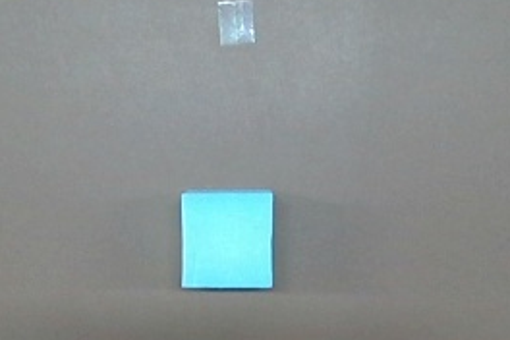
Q: quick one: in the image, would the small pale scrap at [236, 16] go down or up to get to the blue block at [226, 225]?
A: down
Q: Looking at the gripper camera image, is the blue block at [226, 225] narrower than 8.1 centimetres? Return a boolean.
A: True
